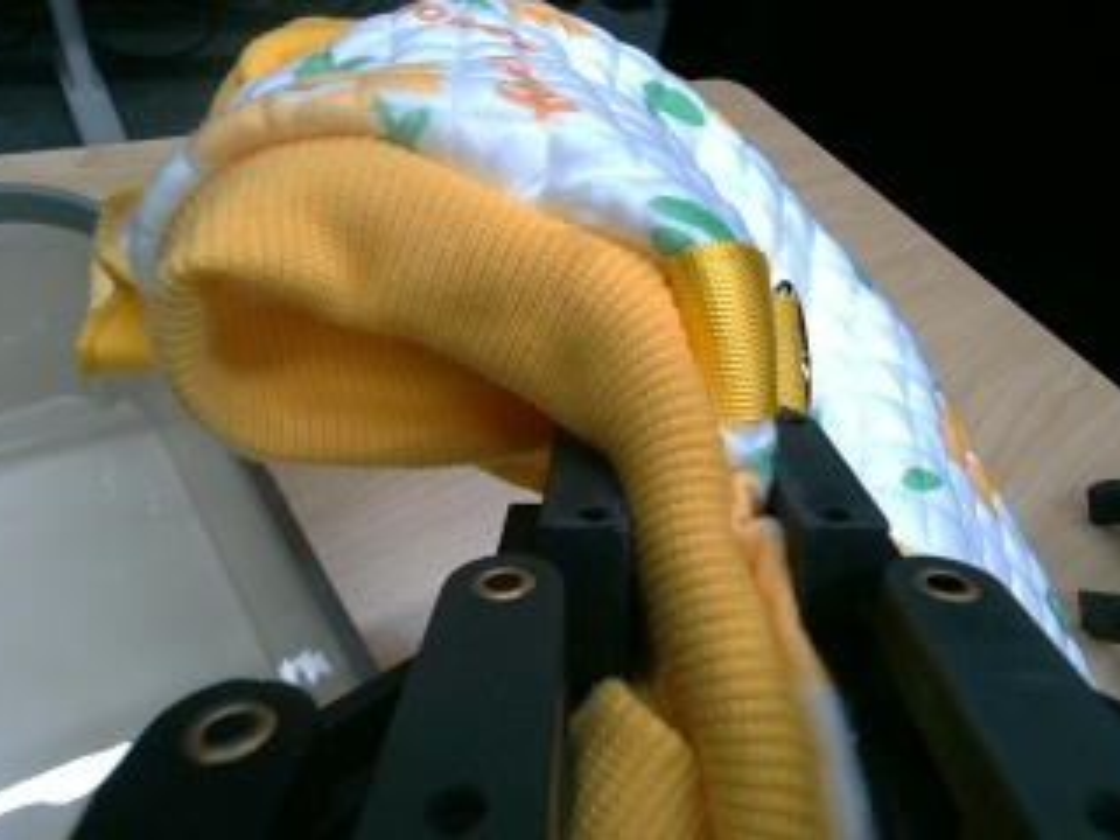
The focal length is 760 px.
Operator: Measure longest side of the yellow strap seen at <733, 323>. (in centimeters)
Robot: 2.1 cm.
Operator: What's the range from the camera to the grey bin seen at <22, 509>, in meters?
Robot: 0.247 m.
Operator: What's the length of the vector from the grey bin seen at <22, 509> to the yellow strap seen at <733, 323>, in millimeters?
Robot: 264 mm.
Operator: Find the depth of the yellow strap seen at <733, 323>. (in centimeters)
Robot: 8.6 cm.
